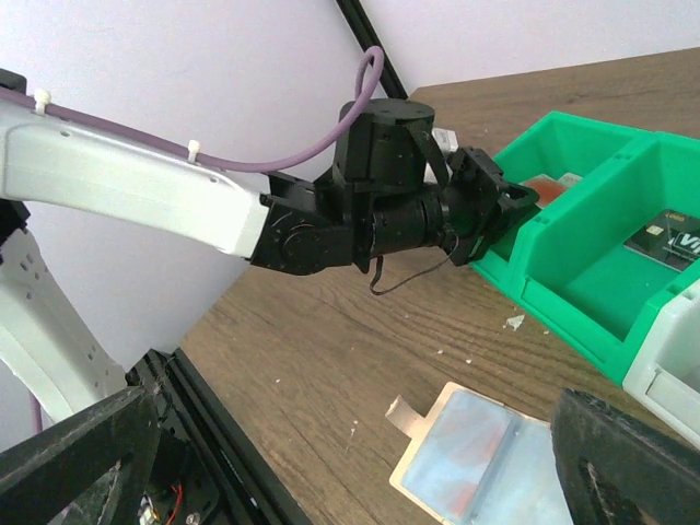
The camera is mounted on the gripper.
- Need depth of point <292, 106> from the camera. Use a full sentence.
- In this image, the depth of point <292, 106> is roughly 32.6 inches.
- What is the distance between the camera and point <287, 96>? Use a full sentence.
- In camera coordinates, point <287, 96> has a depth of 32.2 inches.
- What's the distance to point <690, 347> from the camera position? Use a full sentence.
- The distance between the camera and point <690, 347> comes out to 10.9 inches.
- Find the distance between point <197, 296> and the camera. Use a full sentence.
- Point <197, 296> is at a depth of 31.4 inches.
